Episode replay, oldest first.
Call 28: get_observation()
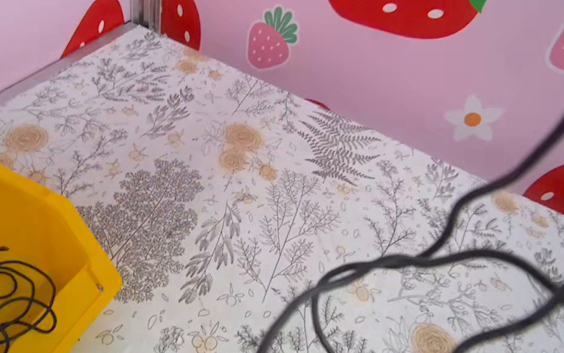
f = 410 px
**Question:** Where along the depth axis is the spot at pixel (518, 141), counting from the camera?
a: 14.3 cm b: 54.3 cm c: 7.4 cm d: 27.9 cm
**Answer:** b

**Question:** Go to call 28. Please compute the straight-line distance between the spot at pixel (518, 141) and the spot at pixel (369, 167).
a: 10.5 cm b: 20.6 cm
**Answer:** b

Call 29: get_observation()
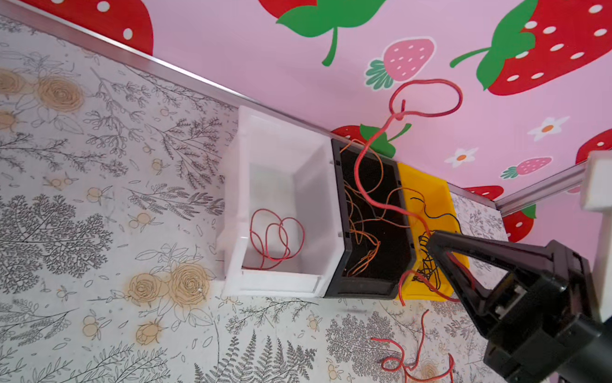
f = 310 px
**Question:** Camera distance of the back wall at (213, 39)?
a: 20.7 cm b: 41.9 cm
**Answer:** b

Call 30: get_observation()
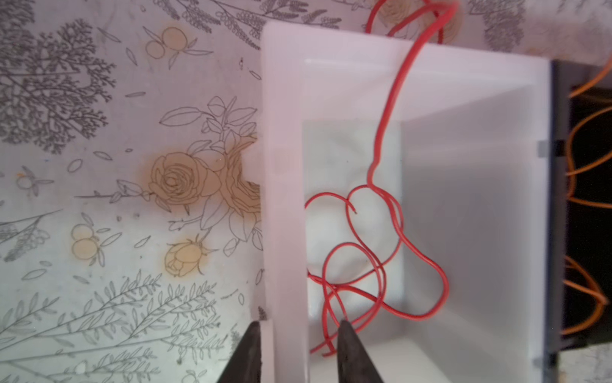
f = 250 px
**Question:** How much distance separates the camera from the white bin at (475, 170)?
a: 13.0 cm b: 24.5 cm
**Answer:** a

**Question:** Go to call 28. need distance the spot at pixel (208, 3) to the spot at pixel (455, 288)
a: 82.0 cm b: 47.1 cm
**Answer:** b

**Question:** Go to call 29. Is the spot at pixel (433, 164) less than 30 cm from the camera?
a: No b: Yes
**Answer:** a

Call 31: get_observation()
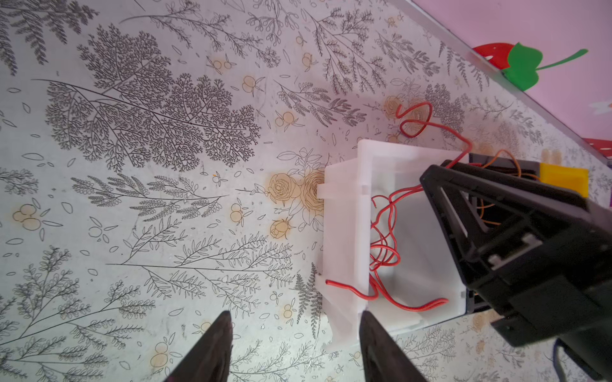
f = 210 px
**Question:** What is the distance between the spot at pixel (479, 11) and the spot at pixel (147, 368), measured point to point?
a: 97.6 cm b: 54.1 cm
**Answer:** b

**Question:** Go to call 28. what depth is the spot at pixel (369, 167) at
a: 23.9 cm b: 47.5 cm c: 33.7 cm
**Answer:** b

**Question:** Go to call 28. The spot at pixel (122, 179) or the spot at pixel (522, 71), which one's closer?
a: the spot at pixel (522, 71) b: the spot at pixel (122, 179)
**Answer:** b

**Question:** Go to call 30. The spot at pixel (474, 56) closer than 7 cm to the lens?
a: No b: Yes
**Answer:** a

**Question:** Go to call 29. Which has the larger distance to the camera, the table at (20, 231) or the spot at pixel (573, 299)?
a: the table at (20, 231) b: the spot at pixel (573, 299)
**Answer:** a

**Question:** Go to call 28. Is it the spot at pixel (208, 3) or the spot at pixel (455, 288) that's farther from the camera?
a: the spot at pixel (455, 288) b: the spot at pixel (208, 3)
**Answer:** b

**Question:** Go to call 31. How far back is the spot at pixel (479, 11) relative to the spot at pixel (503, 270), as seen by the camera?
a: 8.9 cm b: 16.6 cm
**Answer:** b

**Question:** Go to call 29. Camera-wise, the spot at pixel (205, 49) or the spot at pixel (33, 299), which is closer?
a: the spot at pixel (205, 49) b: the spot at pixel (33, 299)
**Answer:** b

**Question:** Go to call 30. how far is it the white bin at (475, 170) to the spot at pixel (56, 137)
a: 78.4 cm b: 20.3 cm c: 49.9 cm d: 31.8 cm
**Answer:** b

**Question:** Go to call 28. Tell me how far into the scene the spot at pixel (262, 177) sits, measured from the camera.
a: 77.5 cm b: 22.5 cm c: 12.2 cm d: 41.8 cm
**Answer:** d

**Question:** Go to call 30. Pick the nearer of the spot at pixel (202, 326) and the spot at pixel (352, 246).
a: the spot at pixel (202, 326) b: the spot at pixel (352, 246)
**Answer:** a

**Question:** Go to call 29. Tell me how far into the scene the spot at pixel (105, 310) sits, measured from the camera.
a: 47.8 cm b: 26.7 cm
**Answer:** b

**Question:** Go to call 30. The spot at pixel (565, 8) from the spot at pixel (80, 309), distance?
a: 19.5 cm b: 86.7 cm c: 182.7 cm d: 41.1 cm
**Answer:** d

